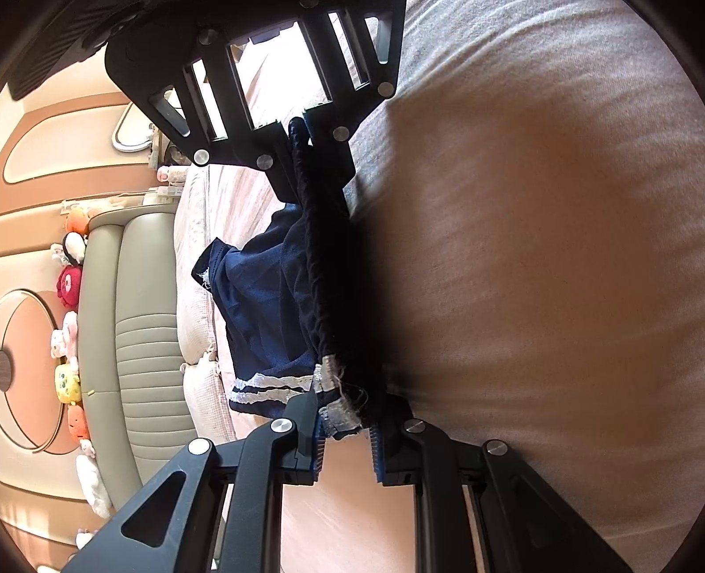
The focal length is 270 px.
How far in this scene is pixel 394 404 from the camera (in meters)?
0.089

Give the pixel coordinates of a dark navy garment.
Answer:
[264, 309]

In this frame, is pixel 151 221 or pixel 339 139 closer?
pixel 339 139

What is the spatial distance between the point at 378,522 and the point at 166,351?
978 millimetres

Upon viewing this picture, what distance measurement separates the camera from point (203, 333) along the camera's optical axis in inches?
22.16

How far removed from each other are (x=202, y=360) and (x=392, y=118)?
26.01 inches

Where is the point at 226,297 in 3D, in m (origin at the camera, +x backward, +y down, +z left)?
(-0.247, 0.010, 0.123)

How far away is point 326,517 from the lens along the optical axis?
0.469 ft

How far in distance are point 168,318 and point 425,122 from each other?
104.8cm

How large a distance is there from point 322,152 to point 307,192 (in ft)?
0.061

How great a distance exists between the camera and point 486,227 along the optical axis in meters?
0.064

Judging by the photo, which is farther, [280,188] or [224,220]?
[224,220]

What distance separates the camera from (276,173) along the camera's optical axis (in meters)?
0.103

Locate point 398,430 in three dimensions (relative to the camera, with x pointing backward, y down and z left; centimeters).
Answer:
(-7.4, 4.4, -1.4)

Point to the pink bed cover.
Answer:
(529,265)

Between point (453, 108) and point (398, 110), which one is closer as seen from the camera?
point (453, 108)

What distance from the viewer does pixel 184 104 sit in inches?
2.59

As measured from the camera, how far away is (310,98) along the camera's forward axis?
0.489 feet

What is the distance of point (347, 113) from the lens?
87 mm
